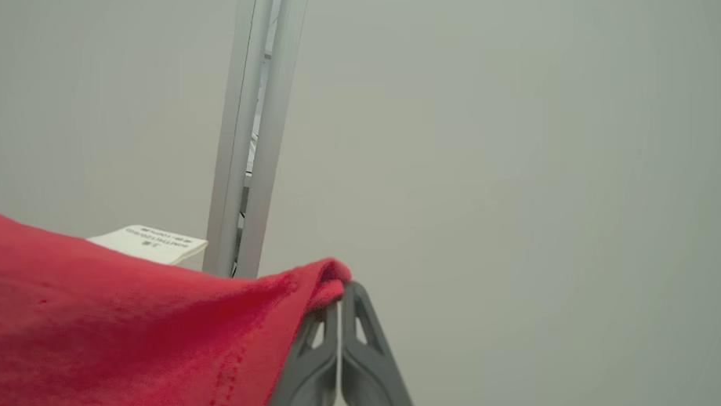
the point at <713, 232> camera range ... 18 inches.
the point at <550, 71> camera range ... 18 inches.
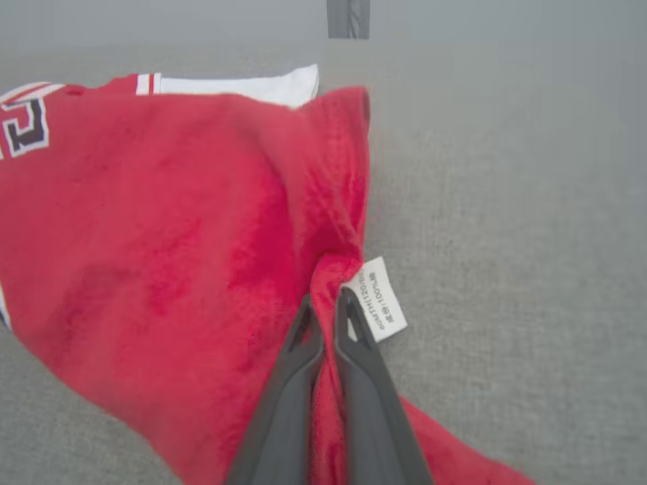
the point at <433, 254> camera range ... 5 inches.
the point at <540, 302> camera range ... 5 inches.
